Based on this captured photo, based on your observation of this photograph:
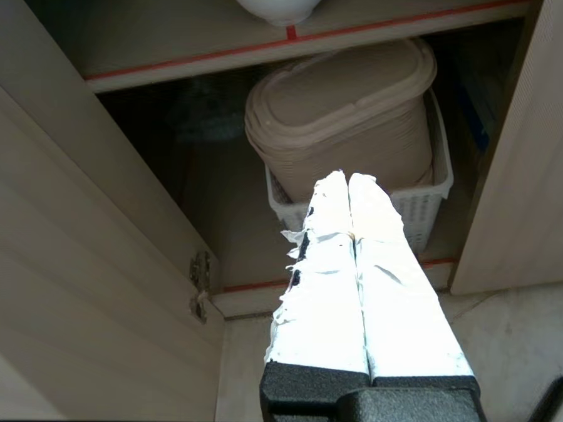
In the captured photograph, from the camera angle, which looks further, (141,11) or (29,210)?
(141,11)

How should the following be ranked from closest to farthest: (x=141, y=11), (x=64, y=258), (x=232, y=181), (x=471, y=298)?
(x=64, y=258), (x=141, y=11), (x=471, y=298), (x=232, y=181)

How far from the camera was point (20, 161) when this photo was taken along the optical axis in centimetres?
33.9

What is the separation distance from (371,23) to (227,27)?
6.02 inches

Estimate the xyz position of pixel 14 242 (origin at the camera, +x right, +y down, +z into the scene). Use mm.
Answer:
(-204, 24, 326)

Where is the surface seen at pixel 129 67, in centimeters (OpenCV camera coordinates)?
(-15.8, -15.0, 43.8)

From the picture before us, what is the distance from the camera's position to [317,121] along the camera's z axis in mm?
479

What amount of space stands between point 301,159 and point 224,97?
19.77 inches

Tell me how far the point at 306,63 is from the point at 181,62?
163 mm

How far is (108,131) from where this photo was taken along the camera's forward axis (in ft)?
1.535

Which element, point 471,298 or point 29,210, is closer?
point 29,210

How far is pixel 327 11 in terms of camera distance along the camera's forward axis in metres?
0.423

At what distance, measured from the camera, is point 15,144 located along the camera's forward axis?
1.107 feet

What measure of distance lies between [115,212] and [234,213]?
0.392 meters

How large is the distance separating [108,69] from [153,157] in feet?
1.615

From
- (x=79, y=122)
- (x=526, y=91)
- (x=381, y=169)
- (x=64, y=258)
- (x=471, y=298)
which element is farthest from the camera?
(x=471, y=298)

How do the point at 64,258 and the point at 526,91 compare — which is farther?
the point at 64,258

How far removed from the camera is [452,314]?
698 millimetres

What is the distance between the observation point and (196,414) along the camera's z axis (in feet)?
1.936

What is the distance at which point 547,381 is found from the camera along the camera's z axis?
1.988 ft

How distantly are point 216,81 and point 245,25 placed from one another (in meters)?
0.517

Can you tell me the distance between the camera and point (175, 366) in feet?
1.784

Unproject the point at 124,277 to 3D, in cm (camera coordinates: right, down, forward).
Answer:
(-16.9, 7.2, 45.4)
